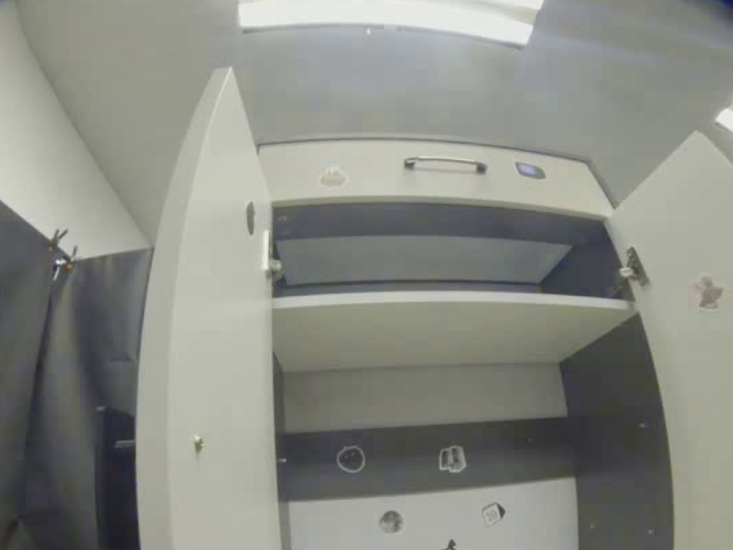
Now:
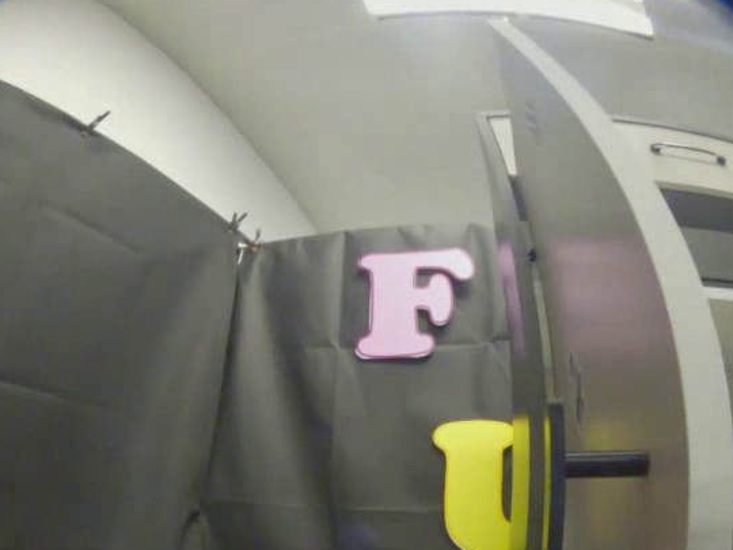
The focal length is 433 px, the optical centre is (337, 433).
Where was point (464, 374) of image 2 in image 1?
hidden
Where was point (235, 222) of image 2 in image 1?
[55, 239]
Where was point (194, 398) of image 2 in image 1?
[6, 414]
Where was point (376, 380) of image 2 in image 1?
hidden
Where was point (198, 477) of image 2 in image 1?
[14, 490]
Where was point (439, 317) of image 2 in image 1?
hidden
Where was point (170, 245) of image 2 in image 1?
out of view
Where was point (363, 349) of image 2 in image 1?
hidden
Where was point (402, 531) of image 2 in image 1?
hidden
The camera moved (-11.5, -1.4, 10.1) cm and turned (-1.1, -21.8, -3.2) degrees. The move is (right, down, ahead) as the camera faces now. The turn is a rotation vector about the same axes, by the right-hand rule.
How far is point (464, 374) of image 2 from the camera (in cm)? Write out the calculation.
In image 1: hidden, so can't triangulate
Depth by eye ≈ 115.9 cm
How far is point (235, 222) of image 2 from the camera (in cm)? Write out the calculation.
In image 1: (55, 239)
Lens distortion: too large to triangulate
Depth by eye ≈ 138.6 cm
